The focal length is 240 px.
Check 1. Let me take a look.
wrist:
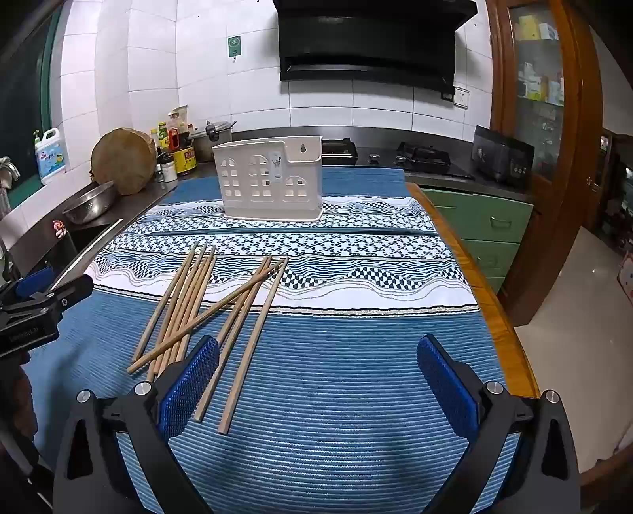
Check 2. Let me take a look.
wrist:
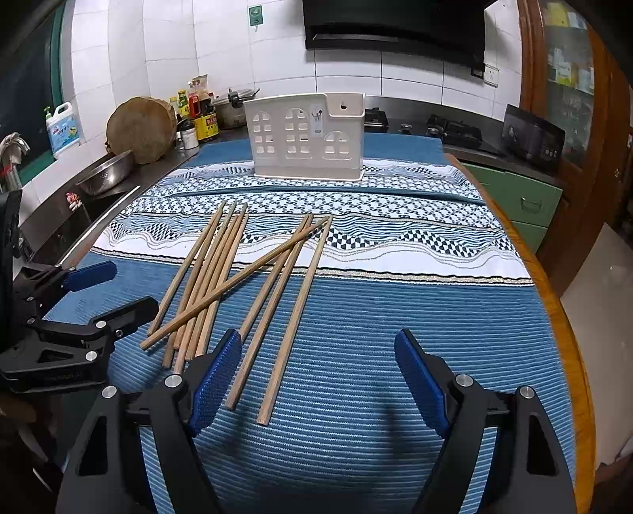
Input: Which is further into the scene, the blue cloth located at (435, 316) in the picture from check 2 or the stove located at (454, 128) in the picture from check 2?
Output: Out of the blue cloth located at (435, 316) in the picture from check 2 and the stove located at (454, 128) in the picture from check 2, the one further from the camera is the stove.
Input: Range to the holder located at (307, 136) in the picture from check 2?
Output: The scene depth at the holder located at (307, 136) in the picture from check 2 is 333 mm.
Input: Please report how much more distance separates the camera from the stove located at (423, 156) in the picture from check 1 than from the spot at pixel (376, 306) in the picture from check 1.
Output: From the camera, the stove located at (423, 156) in the picture from check 1 is more distant than the spot at pixel (376, 306) in the picture from check 1 by 667 mm.
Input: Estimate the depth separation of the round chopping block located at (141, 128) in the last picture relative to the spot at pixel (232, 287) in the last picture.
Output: The distance from the camera to the round chopping block located at (141, 128) in the last picture exceeds that to the spot at pixel (232, 287) in the last picture by 433 mm.
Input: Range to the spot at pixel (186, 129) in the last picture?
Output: Seen from the camera, the spot at pixel (186, 129) in the last picture lies at a depth of 758 mm.
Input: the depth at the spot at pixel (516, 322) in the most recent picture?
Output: Relative to the camera, the spot at pixel (516, 322) in the most recent picture sits at a depth of 167 mm.
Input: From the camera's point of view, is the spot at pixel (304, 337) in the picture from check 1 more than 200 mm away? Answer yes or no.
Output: yes
